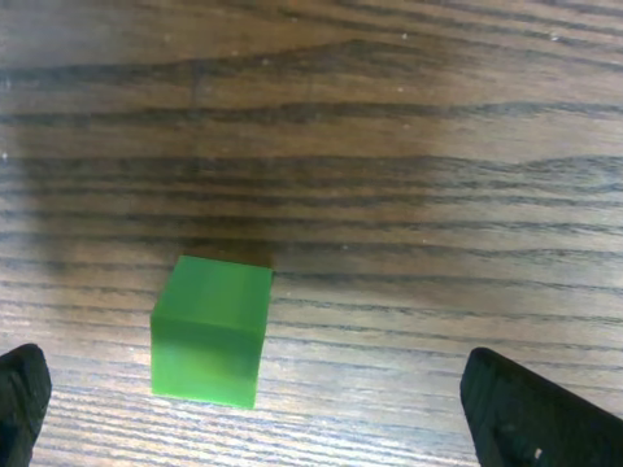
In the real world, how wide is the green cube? 2.5 centimeters
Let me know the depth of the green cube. 9.3 centimeters
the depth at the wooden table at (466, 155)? 9.7 centimeters
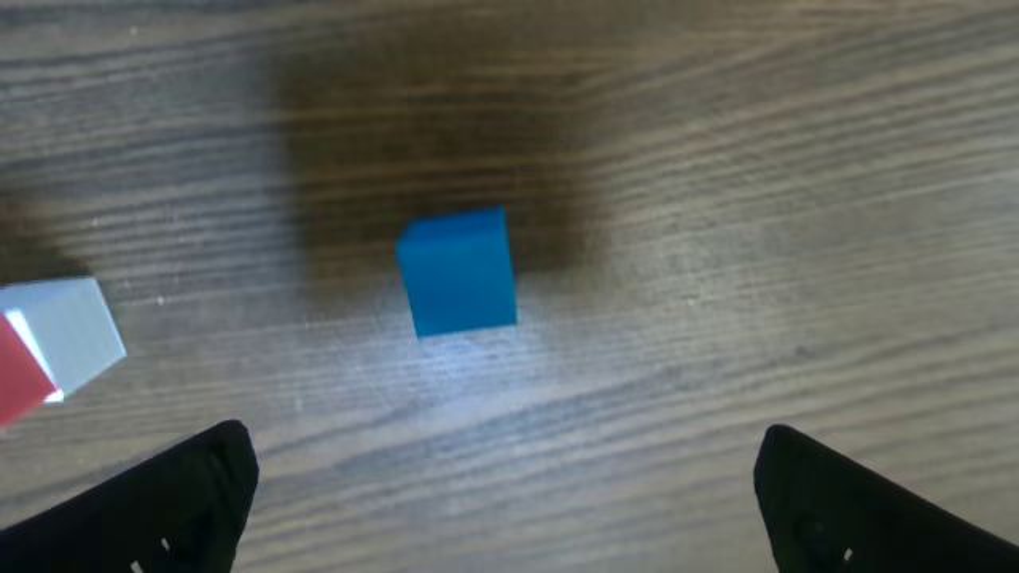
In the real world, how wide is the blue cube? 2.6 centimeters
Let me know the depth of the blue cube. 12.5 centimeters
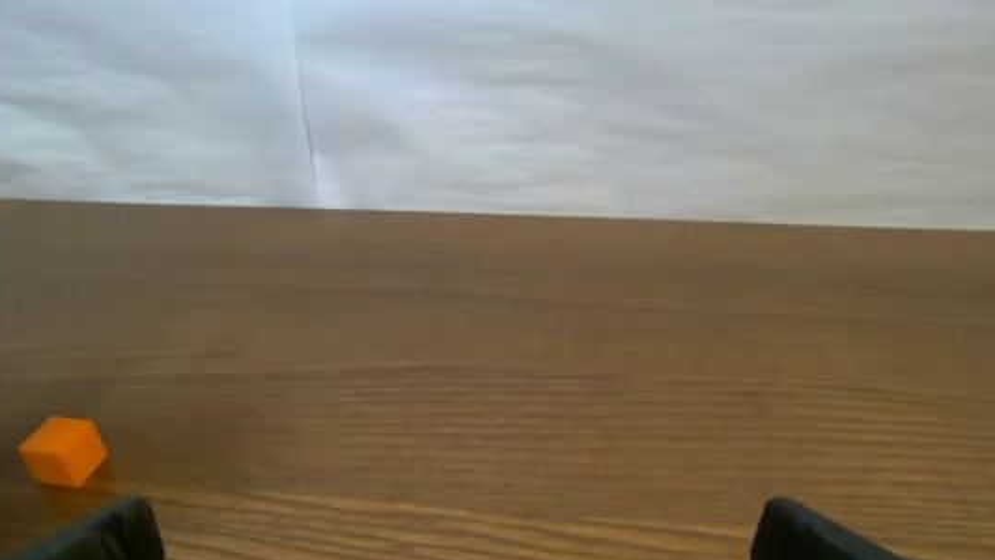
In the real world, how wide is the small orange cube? 4.2 centimeters
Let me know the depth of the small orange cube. 32.2 centimeters
